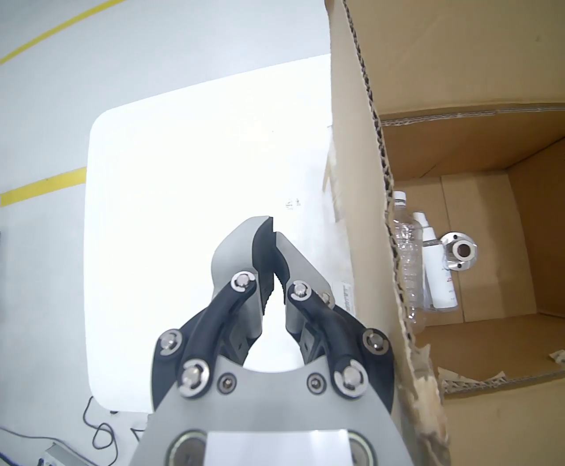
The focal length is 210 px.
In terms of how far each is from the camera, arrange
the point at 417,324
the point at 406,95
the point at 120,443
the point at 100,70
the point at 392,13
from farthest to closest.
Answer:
the point at 100,70 > the point at 120,443 > the point at 417,324 > the point at 406,95 > the point at 392,13

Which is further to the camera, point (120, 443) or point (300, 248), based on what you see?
point (120, 443)

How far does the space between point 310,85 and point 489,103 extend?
0.282m

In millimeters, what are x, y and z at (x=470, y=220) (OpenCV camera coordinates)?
(297, -22, 305)

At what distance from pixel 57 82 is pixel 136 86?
740 mm

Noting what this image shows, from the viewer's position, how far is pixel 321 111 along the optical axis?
36.1cm

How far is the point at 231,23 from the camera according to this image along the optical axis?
1.172m

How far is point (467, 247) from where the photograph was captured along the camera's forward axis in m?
0.288

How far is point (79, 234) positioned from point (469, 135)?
1573mm

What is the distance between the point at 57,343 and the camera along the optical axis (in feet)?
3.343

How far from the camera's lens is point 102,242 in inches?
15.29

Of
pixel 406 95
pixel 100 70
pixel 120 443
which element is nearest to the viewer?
pixel 406 95

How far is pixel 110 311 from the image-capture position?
0.366 m

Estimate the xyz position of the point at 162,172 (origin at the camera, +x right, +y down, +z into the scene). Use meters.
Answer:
(-0.213, -0.118, 0.390)

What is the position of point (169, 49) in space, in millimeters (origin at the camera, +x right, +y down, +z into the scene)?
(-645, -1125, 1204)

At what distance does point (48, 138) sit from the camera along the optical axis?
1239 mm

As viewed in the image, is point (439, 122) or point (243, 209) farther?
point (243, 209)

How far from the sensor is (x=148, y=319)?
355 millimetres

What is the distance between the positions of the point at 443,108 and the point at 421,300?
0.676 ft

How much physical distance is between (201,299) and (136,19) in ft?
6.619

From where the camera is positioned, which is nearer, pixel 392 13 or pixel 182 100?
pixel 392 13

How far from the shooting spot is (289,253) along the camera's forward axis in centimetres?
11.1

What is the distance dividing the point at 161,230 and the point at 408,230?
0.392m
